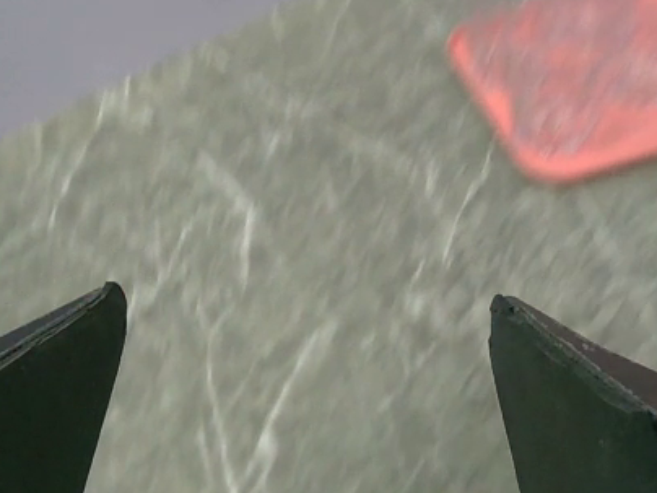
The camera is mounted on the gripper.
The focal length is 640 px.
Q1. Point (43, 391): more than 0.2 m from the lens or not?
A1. Nope

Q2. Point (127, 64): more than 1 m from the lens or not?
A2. Nope

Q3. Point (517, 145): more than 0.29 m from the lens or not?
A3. Yep

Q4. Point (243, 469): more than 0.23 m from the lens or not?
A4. Yep

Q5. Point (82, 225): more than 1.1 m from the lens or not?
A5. Nope

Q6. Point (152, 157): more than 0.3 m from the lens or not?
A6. Yep

